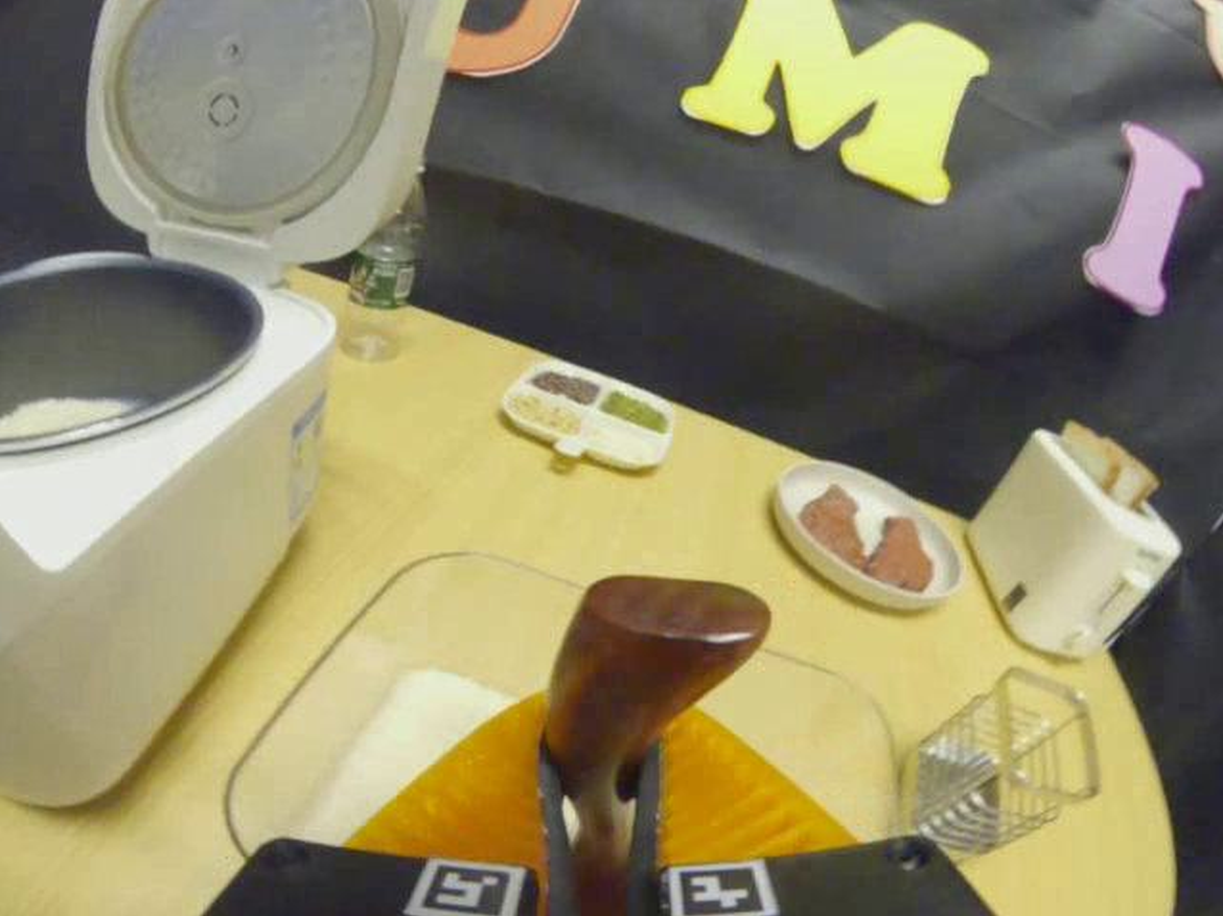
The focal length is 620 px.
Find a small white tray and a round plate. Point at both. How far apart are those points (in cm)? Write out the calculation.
Small white tray: pixel (610, 439), depth ≈ 54.7 cm
Round plate: pixel (806, 478), depth ≈ 58.2 cm
Gap across the image ≈ 19.9 cm
Depth gap = 58.2 - 54.7 = 3.5 cm
Distance = sqrt(gap across the image^2 + depth gap^2) = sqrt(19.9^2 + 3.5^2) = 20.2 cm
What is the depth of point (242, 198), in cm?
26.6
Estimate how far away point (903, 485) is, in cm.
79.0
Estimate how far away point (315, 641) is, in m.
0.286
